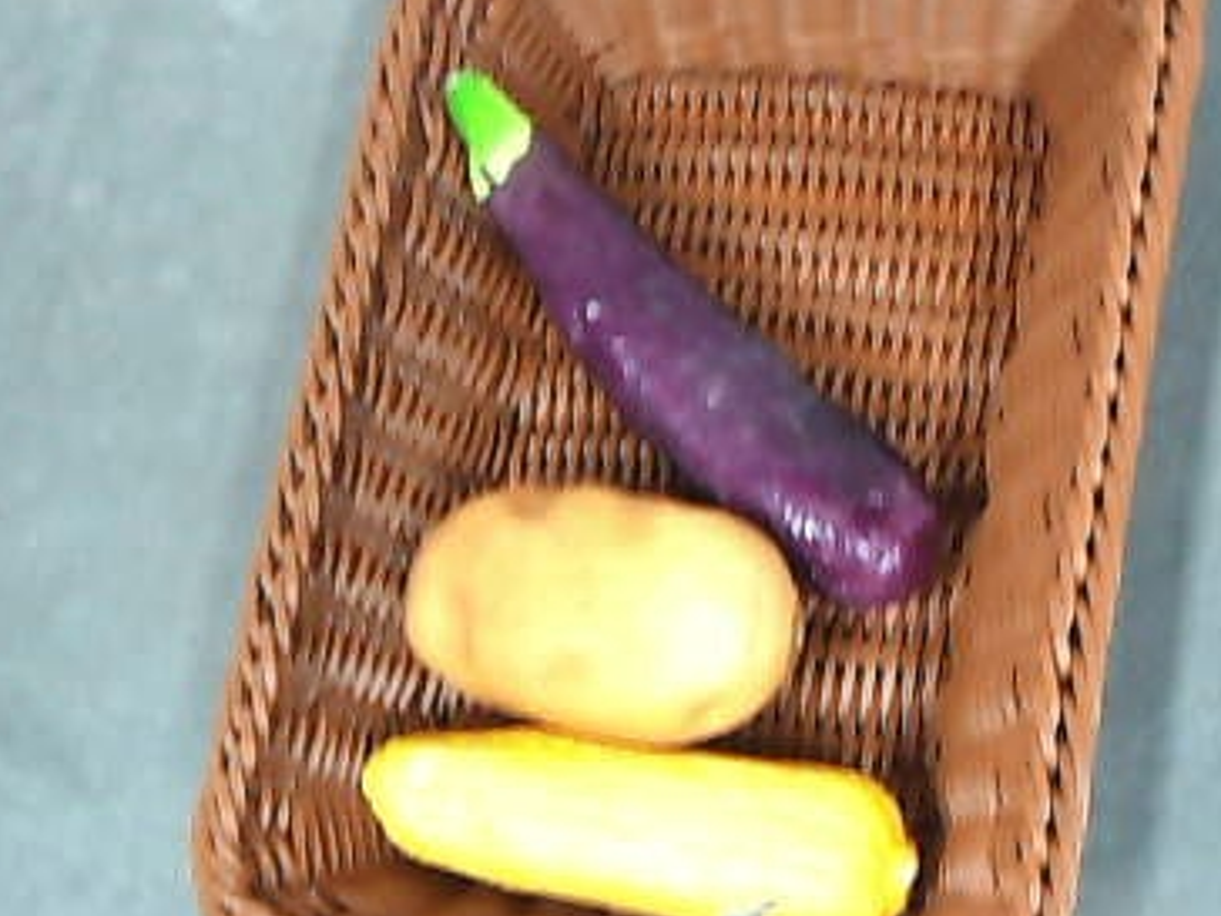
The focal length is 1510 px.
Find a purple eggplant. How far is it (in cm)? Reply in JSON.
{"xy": [689, 370], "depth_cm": 35.8}
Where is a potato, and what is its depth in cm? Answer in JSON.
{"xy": [592, 612], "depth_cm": 32.9}
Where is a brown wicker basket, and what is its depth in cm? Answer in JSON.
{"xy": [890, 102], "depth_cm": 41.2}
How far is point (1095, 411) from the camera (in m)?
0.34
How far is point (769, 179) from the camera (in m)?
0.41
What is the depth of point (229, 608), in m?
0.42
